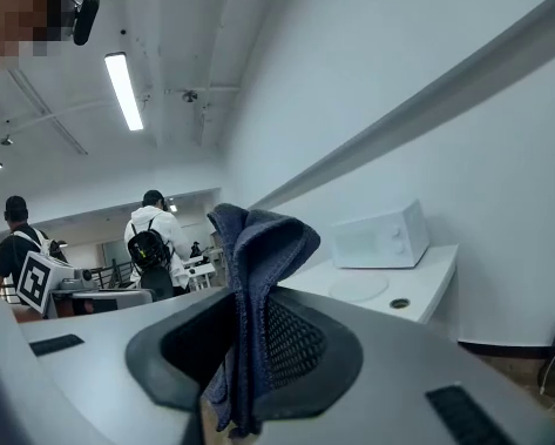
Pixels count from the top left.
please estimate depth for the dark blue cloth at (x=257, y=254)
About 0.109 meters.
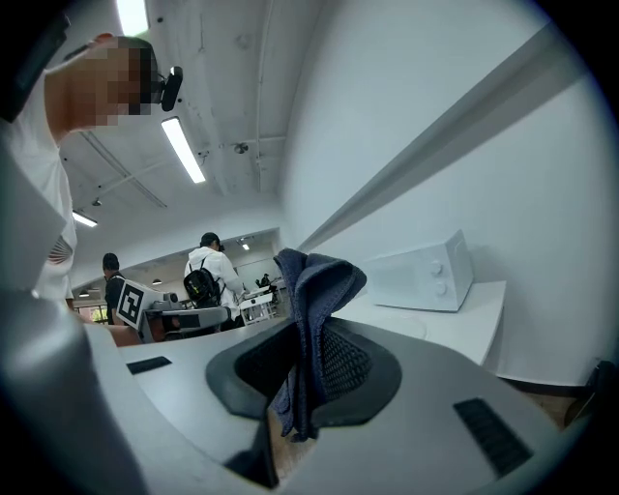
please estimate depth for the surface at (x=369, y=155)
About 0.819 meters.
